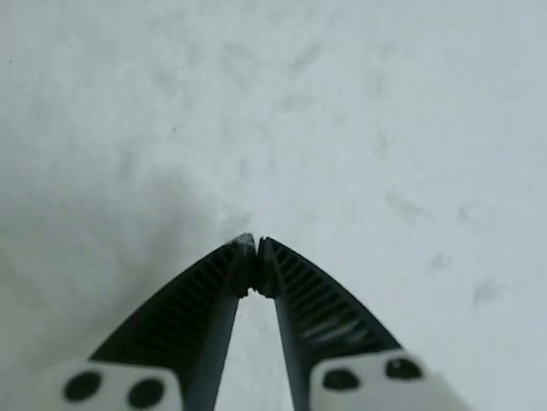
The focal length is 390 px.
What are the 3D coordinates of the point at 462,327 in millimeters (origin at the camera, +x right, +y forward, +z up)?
(102, 206, -67)

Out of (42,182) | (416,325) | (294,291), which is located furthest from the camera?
(416,325)

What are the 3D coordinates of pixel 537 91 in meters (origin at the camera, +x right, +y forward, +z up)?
(0.172, 0.249, 0.069)

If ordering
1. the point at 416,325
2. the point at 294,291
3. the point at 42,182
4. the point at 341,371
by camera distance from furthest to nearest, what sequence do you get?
the point at 416,325 → the point at 42,182 → the point at 294,291 → the point at 341,371

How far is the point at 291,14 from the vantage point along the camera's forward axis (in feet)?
0.62

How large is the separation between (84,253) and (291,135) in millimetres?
101

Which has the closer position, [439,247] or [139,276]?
[139,276]

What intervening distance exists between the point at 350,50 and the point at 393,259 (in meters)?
0.11

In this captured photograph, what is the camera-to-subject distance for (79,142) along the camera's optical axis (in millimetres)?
150

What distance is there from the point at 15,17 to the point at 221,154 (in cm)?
9.4

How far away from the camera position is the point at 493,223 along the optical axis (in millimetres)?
222

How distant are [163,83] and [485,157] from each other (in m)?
0.18

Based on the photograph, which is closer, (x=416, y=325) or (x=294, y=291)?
(x=294, y=291)

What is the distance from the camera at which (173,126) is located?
0.537 ft

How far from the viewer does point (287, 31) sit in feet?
0.62

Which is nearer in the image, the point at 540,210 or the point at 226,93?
the point at 226,93

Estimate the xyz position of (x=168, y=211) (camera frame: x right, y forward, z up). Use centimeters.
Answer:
(-4.1, 15.9, -0.5)

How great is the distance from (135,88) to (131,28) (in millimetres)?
26

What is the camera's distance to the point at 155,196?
0.517ft

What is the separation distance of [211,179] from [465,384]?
169 millimetres

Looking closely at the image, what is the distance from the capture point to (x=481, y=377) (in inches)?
8.15

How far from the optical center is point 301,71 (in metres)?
0.19

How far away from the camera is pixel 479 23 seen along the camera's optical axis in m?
0.24
